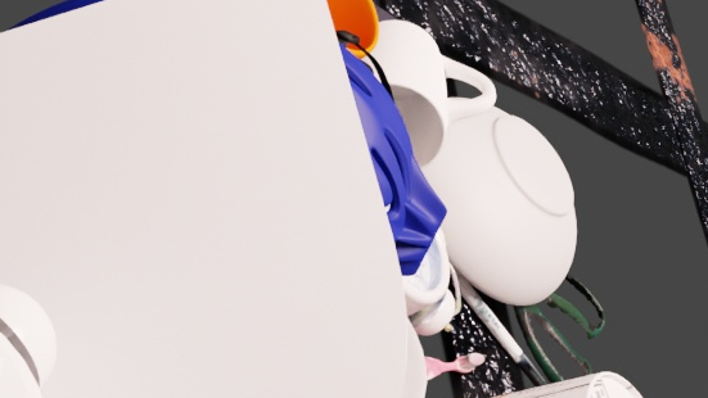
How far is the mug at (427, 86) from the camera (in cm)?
82.3
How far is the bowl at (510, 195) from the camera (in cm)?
89.1
